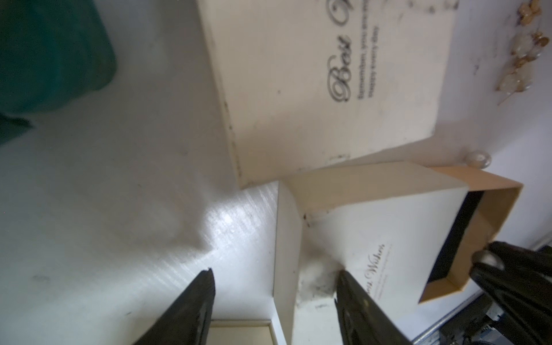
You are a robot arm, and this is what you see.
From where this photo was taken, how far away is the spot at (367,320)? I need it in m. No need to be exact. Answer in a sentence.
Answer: The spot at (367,320) has a depth from the camera of 0.07 m.
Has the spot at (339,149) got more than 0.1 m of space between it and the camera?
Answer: No.
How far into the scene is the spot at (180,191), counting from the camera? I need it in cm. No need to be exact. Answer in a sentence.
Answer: In camera coordinates, the spot at (180,191) has a depth of 9 cm.
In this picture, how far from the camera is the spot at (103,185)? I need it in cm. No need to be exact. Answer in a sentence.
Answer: In camera coordinates, the spot at (103,185) has a depth of 8 cm.
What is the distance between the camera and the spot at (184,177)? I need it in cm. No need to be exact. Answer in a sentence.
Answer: The z-distance from the camera to the spot at (184,177) is 9 cm.
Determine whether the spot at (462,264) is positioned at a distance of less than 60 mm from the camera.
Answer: No.
